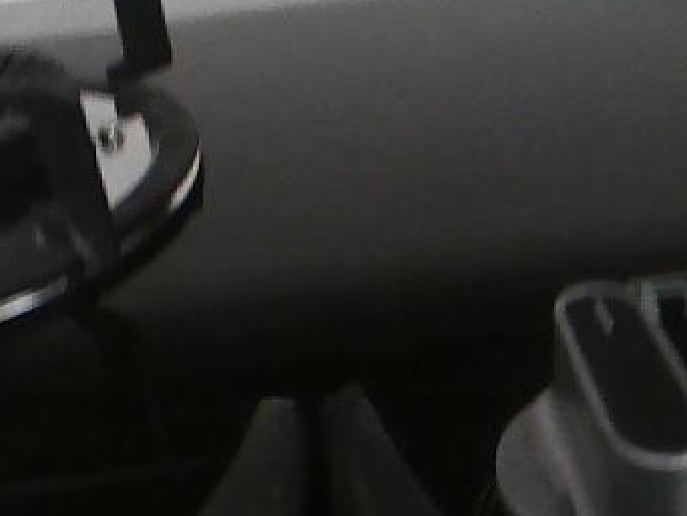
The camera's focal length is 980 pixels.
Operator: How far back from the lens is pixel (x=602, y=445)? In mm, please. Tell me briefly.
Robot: Close to 141 mm.
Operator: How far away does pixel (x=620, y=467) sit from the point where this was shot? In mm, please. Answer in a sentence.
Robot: It's about 137 mm away.
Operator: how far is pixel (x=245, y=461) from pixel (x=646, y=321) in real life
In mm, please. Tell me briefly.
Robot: Approximately 84 mm.
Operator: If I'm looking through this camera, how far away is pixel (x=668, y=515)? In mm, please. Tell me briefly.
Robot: Roughly 138 mm.
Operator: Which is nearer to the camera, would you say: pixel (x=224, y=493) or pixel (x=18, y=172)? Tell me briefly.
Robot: Should be pixel (x=224, y=493).
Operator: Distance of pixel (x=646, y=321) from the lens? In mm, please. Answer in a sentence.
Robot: It's about 157 mm away.
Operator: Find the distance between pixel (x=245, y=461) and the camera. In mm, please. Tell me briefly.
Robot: Roughly 96 mm from the viewpoint.
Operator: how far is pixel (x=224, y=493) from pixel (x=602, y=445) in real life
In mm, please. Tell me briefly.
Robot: 69 mm
